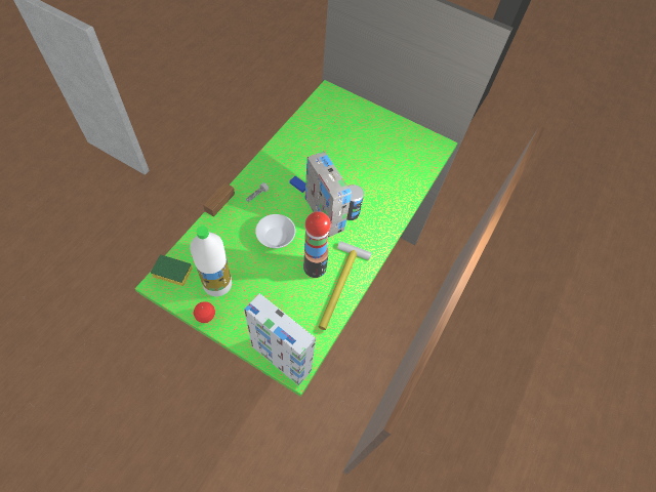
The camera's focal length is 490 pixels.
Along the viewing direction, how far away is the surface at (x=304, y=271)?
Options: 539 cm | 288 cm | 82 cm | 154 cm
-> 154 cm
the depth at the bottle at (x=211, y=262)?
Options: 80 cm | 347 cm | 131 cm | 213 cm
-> 131 cm
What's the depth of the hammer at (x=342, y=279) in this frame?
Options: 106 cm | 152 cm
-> 152 cm
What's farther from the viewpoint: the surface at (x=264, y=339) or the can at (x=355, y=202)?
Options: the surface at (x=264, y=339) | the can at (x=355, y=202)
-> the can at (x=355, y=202)
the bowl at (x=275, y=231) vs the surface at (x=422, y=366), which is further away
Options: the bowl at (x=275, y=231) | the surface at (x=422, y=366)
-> the bowl at (x=275, y=231)
